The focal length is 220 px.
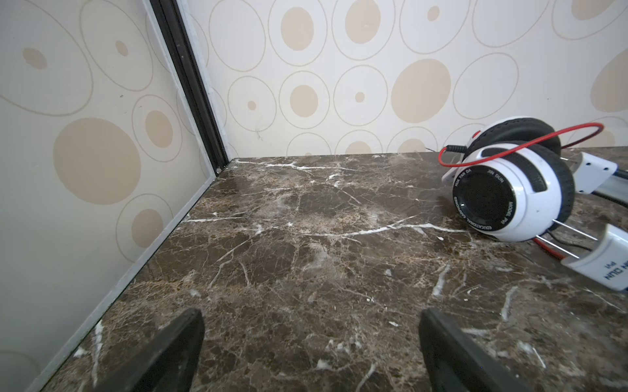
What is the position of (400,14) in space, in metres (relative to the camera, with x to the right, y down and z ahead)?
(0.146, -0.278, 0.359)

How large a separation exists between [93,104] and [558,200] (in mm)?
510

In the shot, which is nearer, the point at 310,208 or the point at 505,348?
the point at 505,348

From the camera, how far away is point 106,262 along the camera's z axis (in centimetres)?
29.0

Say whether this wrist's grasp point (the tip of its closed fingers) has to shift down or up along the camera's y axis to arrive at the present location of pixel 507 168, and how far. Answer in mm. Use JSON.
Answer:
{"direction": "up", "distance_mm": 75}

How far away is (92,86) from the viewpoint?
0.906ft

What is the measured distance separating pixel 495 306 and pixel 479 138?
179 mm

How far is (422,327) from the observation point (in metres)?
0.092

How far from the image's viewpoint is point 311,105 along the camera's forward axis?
17.71 inches

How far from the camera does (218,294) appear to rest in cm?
23.2

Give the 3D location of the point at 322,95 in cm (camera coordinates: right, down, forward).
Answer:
(2.1, -18.7, 43.8)

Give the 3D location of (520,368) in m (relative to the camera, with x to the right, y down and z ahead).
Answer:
(0.154, 0.118, 0.161)

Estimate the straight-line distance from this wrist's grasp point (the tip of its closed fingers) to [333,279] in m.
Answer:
0.144

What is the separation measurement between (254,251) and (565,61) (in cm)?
57.3

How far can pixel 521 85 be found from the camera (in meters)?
0.391

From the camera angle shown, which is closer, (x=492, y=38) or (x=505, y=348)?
(x=505, y=348)

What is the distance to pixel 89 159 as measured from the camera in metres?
0.273

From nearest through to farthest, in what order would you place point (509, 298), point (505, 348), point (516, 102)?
point (505, 348) < point (509, 298) < point (516, 102)

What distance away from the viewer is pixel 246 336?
19.7cm

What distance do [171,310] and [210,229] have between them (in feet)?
0.364

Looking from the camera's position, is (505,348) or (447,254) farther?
(447,254)

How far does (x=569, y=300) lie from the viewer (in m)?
0.194

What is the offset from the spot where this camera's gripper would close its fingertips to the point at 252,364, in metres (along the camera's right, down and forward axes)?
(-0.048, 0.078, 0.085)

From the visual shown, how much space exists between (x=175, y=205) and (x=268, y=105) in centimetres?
25.9

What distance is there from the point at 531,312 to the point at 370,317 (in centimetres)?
13.7

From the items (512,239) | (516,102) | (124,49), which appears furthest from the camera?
(516,102)

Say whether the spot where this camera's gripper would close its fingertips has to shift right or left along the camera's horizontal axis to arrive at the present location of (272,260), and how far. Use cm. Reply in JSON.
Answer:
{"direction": "left", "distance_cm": 4.5}
